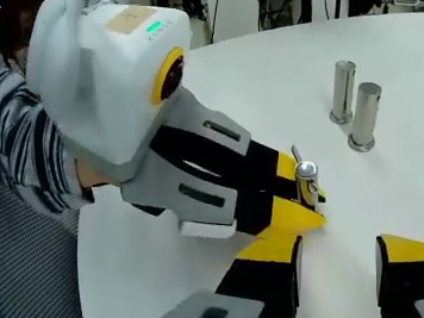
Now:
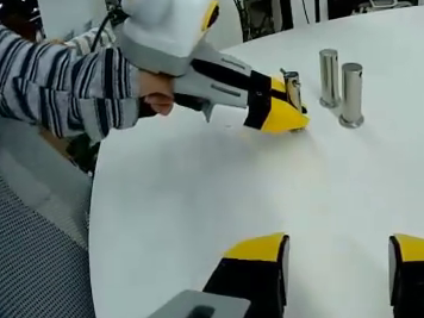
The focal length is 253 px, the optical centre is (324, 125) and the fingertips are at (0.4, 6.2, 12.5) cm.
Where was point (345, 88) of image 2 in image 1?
[359, 109]
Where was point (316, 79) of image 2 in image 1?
[328, 88]
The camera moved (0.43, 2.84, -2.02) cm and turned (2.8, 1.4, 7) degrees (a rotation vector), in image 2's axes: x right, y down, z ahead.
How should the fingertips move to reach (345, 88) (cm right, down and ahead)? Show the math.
In image 1: (359, 109)
Lens distortion: small
Without the rotation = (359, 109) rotated by (-2.8, -1.4, -7) degrees = (351, 118)
Shift in y = 118 − 88 = 30 px
Pixels from centre = 118 − 125 = -7 px
Depth = (focal length × move down − pixels from centre × move ahead) ÷ shift = (253 × 2.84 − (-7) × (-2.02)) ÷ 30 = (718.52 − 14.14) ÷ 30 = 704.38 ÷ 30 = 23.5 cm
Right of the camera = (x − centre x) × depth ÷ focal length = (345 − 324) × 23.5 ÷ 253 = 2.0 cm
Down from the camera = (y − centre y) × depth ÷ focal length = (88 − 125) × 23.5 ÷ 253 = -3.4 cm
From the fingertips = (right, down, depth) − fingertips = (2.0, -3.4, 23.5) − (0.4, 6.2, 12.5) = (1.6, -9.6, 11.0) cm
Between the fingers? no
